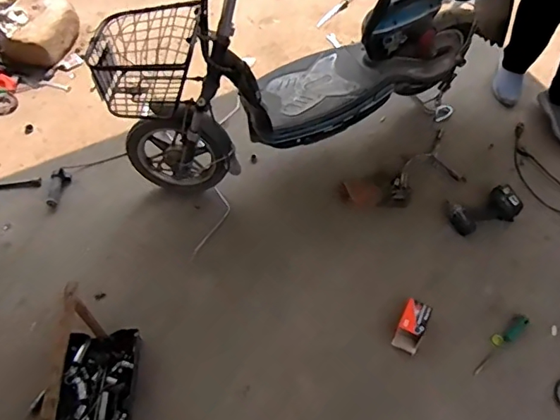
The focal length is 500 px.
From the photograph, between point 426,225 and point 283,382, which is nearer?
point 283,382

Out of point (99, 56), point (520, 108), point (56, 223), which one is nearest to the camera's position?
point (99, 56)

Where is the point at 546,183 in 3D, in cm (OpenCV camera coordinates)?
(88.6, -8.8, 165.5)

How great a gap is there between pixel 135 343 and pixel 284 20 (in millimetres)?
1366

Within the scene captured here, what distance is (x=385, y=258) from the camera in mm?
1553

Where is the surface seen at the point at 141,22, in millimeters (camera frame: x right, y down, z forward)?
(-359, -487, 1289)

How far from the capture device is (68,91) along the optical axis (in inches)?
73.64

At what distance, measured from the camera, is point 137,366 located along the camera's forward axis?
1338mm

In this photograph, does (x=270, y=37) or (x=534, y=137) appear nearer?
(x=534, y=137)

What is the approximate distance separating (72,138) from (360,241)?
1054 millimetres

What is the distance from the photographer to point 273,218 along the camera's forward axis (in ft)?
5.275

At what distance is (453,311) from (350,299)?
0.304m

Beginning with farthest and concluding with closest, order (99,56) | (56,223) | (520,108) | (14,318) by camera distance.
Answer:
1. (520,108)
2. (56,223)
3. (14,318)
4. (99,56)

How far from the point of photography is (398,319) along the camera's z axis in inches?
56.99

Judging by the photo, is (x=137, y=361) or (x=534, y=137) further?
(x=534, y=137)

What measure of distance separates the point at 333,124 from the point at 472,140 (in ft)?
1.827

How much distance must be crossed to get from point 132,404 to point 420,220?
39.44 inches

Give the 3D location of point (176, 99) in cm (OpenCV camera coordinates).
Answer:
(-26.5, -28.5, 127.8)

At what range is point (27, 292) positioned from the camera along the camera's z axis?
1.461 meters

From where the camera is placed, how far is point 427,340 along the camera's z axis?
1.447 m

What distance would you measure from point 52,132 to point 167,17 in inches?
28.65

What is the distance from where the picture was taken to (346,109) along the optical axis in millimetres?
1523

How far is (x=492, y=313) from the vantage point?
1.444 m
